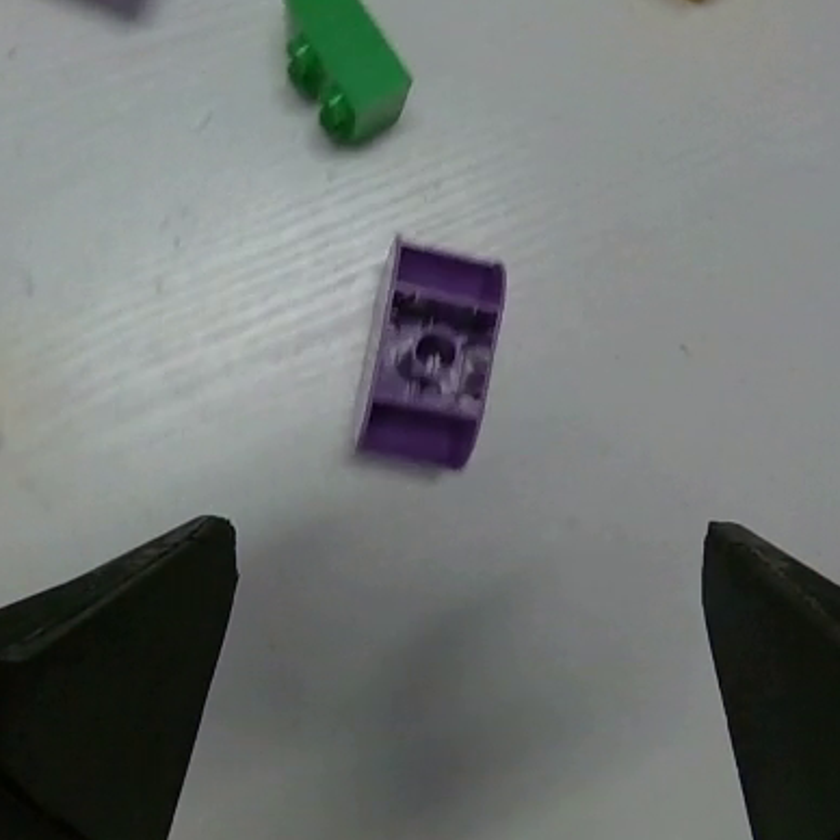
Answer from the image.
Q: Is the green lego @ (345,68) positioned less than 0.3 meters from the arm's fingertips? (Y/N)
A: Y
Q: How deep is the purple lego @ (440,312) relative to the fingertips, in the gripper's pointing direction? Round it. Answer in a sentence.
A: Depth-wise, along the approach, the purple lego @ (440,312) lies in front of the fingers by 0.10 meters.
Q: Looking at the image, is the purple lego @ (440,312) situated on the gripper's left or right? Answer in a sentence.
A: Aligning the TCP with the purple lego @ (440,312) requires a shift to the left.
